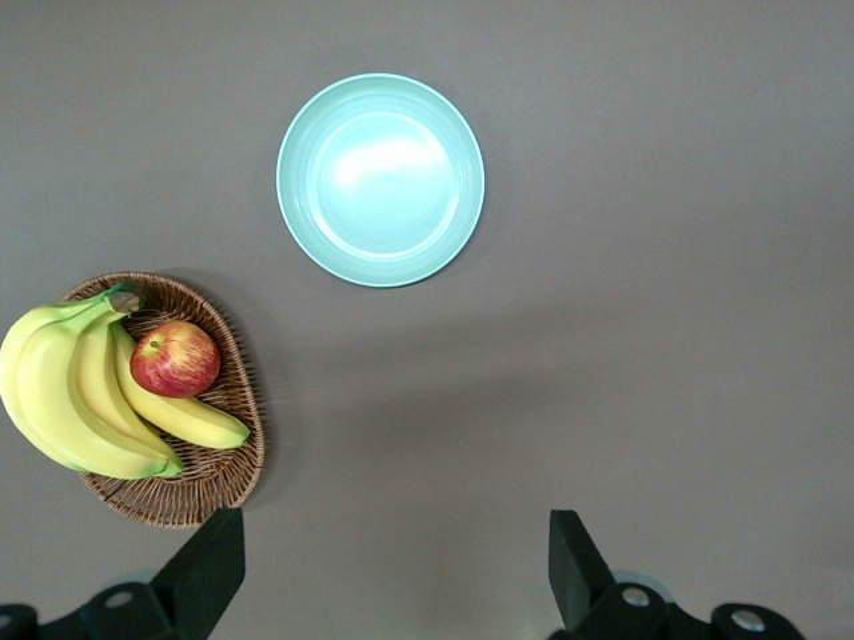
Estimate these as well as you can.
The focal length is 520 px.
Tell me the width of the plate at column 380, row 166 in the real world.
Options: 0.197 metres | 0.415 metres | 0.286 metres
0.197 metres
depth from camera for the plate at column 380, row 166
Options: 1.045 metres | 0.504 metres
0.504 metres
